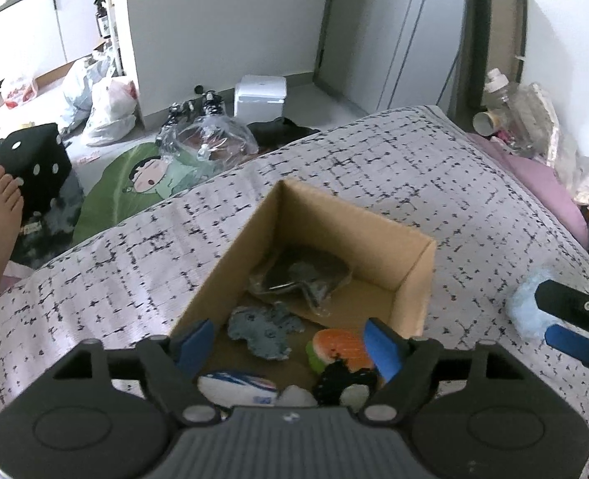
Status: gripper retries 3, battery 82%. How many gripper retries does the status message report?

3 retries

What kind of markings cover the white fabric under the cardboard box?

Small dark flecks

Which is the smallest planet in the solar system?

Mercury

Range to the black-flecked bedspread @ (136,271)? Give it in inches. Number only.

11.6

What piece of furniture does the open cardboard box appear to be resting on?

Bed

Determine the distance from the grey-blue plush @ (265,329) to the spot @ (260,97). Give it in inches. Number only.

42.0

Seen from the camera, which is farther off, the spot @ (260,97) or the grey-blue plush @ (265,329)?

spot @ (260,97)

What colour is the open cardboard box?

Brown

Find the distance between the spot @ (538,188) and the camera. Give it in inches. Number only.

18.9

